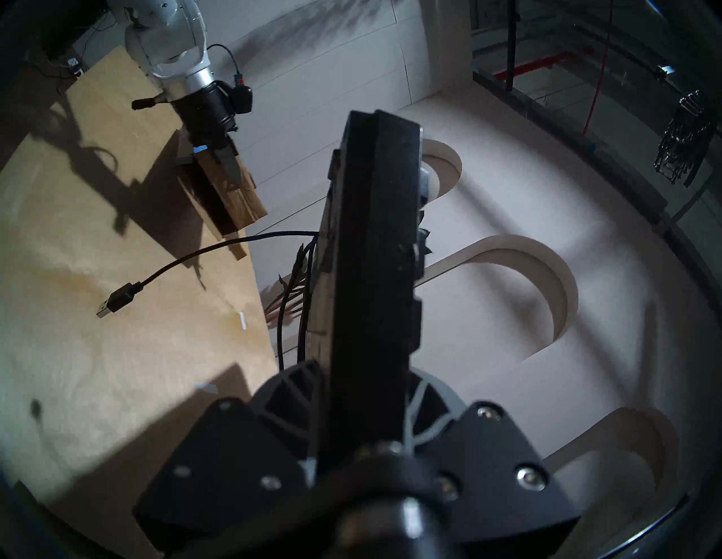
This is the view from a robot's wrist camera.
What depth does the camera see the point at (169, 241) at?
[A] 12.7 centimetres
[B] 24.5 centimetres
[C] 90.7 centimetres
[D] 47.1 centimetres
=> D
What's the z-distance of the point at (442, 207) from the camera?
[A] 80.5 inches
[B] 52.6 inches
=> A
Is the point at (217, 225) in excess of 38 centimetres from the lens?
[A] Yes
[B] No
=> A
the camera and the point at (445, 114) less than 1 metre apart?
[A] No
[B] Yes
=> A
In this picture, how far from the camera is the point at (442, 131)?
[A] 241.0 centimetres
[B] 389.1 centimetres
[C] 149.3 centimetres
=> A
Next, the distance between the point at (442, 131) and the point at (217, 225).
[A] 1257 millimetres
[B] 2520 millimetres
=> B
